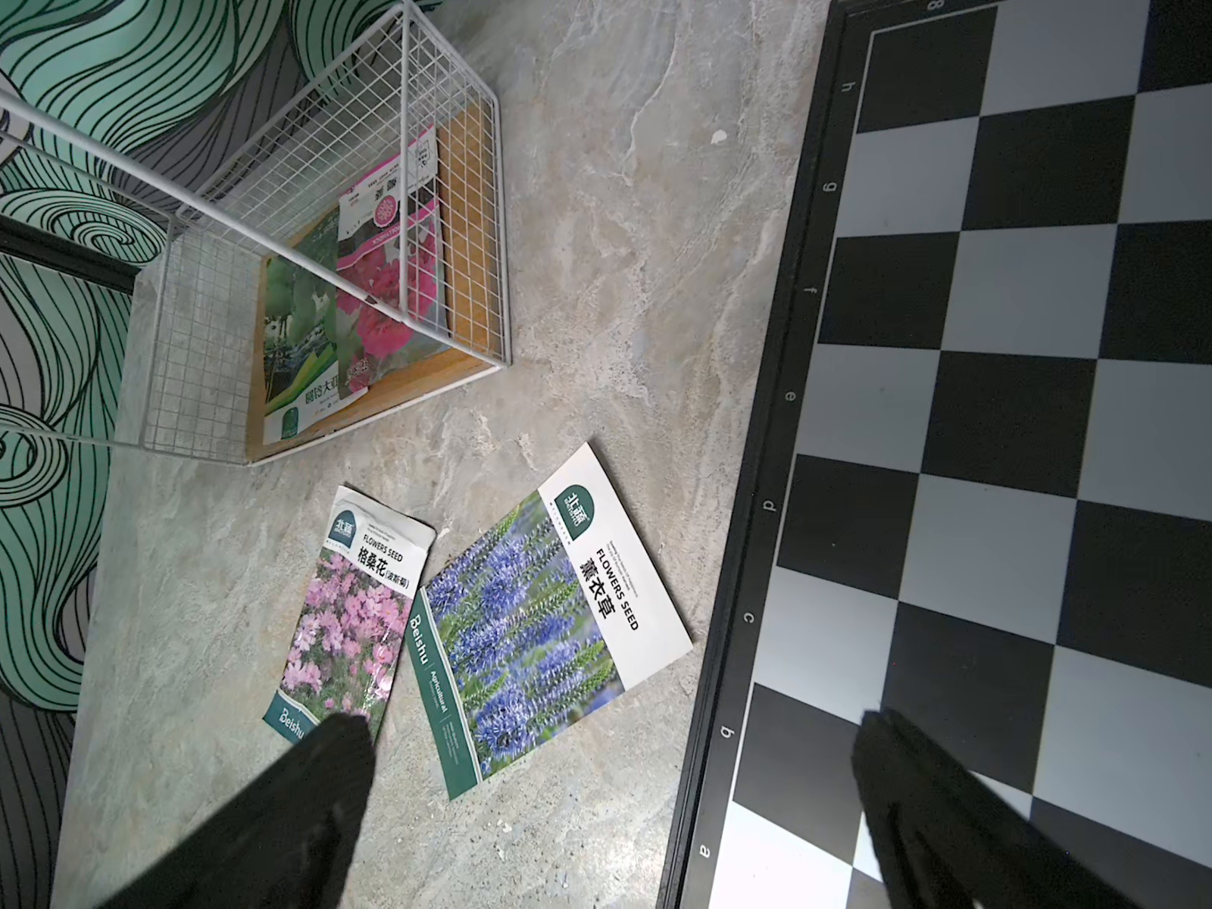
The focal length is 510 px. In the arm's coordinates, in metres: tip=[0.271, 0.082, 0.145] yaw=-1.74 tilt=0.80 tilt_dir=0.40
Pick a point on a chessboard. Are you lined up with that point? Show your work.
Chessboard: pixel (1022, 538)
Going straight down, the gripper lands at: (749, 646)
Offset right in the picture ≈ 0.084 m
Offset up in the picture ≈ 0.037 m
Picture right, in the arm's axes = (cos(yaw), sin(yaw)) = (cos(-1.74), sin(-1.74)) = (-0.168, -0.986)
Picture up, in the arm's axes = (-sin(yaw), cos(yaw)) = (0.986, -0.168)
Move = offset right × picture right + offset up × picture up = 0.084 × (-0.168, -0.986) + 0.037 × (0.986, -0.168) = (0.022, -0.089) m
Target = tip + move = (0.271, 0.082) + (0.022, -0.089) = (0.293, -0.007) m
Length of the move = √(0.022² + (-0.089)²) = 0.092 m
Lined up (within 0.02 m)? 0.092 ≥ 0.02, so no
